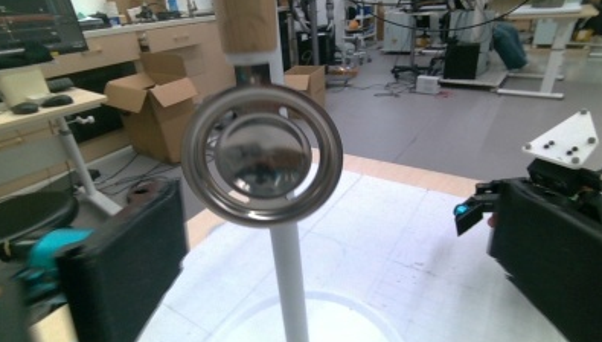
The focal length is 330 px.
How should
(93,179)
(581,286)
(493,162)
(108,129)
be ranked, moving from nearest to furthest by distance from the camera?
(581,286)
(493,162)
(93,179)
(108,129)

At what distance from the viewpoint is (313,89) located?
2865 mm

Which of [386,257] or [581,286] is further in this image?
[386,257]

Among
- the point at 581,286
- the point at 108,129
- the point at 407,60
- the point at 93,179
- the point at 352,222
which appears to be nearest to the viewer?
the point at 581,286

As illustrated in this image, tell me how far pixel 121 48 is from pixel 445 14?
3.282 m

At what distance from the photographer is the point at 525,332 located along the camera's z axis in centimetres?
33.1

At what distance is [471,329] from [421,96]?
321.3 cm

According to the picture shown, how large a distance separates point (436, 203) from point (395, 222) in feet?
0.287

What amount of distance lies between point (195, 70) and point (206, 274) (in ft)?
9.218

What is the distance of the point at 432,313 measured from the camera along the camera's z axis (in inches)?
14.13

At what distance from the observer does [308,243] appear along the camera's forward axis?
1.572 ft

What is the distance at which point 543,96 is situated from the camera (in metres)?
2.978

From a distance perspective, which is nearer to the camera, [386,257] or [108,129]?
[386,257]

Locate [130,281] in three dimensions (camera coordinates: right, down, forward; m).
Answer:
(-0.034, 0.022, 0.066)

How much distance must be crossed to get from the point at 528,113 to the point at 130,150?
3163 millimetres

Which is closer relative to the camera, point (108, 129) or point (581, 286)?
point (581, 286)

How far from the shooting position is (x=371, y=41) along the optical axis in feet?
17.171

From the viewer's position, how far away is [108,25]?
7.963ft

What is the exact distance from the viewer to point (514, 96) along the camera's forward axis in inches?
120.62

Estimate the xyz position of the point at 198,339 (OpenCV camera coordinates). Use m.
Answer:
(-0.110, 0.182, 0.353)

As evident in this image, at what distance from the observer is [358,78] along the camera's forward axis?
4.140 metres

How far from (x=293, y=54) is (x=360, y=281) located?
409.8 centimetres

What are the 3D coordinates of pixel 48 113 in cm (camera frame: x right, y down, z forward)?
(-96.2, -21.7, 126.3)
